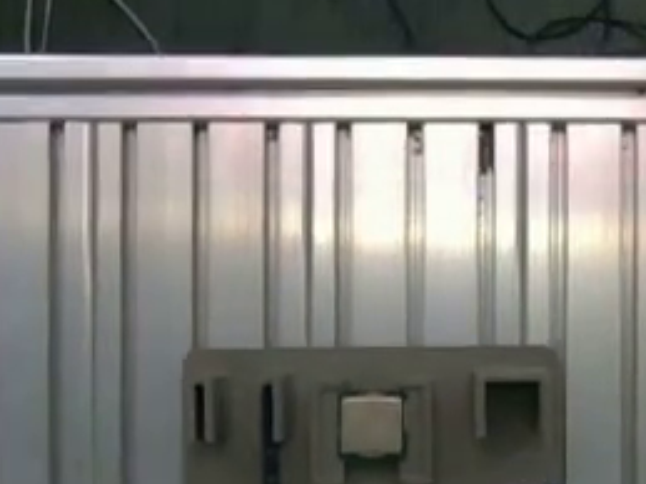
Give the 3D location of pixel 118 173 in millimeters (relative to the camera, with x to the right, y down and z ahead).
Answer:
(-111, -37, 588)

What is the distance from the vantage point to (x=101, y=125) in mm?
593

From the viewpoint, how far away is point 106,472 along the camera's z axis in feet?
1.871

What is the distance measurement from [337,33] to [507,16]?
0.242 meters

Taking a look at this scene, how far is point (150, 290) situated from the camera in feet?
1.897

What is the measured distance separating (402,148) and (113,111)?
0.534 feet

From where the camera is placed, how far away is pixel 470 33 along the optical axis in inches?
56.30

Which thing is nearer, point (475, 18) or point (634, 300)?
point (634, 300)

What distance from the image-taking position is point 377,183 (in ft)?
1.855

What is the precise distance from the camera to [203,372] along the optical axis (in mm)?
551

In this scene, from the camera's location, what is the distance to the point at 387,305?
0.557 meters

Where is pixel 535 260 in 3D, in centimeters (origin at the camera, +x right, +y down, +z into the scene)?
(11.8, 1.0, 54.7)

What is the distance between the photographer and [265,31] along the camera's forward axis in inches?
58.08

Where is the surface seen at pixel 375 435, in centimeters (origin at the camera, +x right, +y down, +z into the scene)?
(2.8, 10.4, 52.8)

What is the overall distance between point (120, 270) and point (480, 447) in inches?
8.80

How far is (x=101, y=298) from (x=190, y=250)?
0.057m

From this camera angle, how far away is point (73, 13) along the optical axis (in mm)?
1521

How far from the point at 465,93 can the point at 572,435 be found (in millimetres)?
202

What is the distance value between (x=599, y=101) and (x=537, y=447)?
19.8 cm

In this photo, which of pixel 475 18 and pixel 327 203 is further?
pixel 475 18
